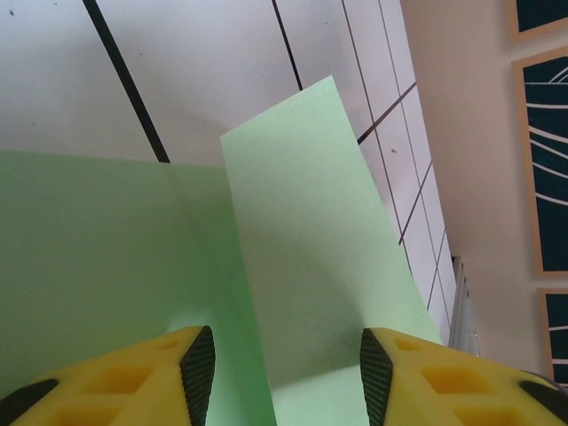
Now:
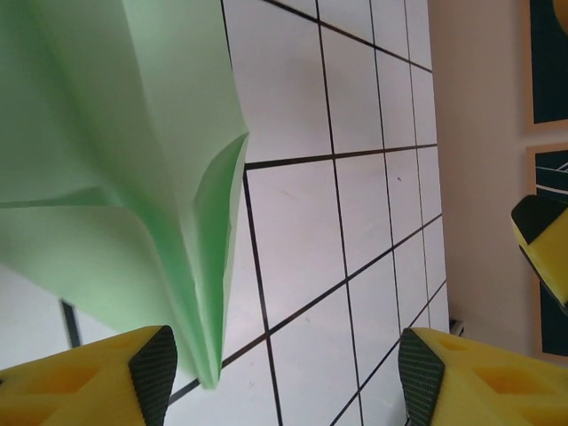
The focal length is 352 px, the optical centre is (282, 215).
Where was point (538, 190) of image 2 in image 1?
[529, 110]
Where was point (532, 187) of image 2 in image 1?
[522, 107]
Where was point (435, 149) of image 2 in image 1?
[415, 90]
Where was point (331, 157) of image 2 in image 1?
hidden
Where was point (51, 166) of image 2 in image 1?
out of view
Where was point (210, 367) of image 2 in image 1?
out of view
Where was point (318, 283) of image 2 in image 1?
hidden
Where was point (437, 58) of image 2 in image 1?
out of view
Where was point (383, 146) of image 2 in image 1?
[373, 123]
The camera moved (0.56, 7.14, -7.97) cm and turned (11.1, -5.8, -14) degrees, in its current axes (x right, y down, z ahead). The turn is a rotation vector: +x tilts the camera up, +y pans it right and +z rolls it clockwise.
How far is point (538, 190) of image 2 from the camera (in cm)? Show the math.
In image 1: (529, 110)
Lens distortion: small
Corrected for the turn = (529, 110) rotated by (-11.1, 5.8, 14) degrees = (591, 245)
Disparity in y = 245 - 190 = 55 px
Pixels from centre = 245 - 215 = 30 px
Depth = (focal length · move down - pixels from centre · move ahead) / disparity = (352 · 7.14 - 30 · (-7.97)) / 55 = (2513.28 - (-239.1)) / 55 = 2752.38 / 55 = 50.0 cm
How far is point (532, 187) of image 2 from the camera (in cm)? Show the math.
In image 1: (522, 107)
Lens distortion: small
Corrected for the turn = (522, 107) rotated by (-11.1, 5.8, 14) degrees = (583, 240)
Disparity in y = 240 - 187 = 53 px
Pixels from centre = 240 - 215 = 25 px
Depth = (focal length · move down - pixels from centre · move ahead) / disparity = (352 · 7.14 - 25 · (-7.97)) / 53 = (2513.28 - (-199.25)) / 53 = 2712.53 / 53 = 51.2 cm
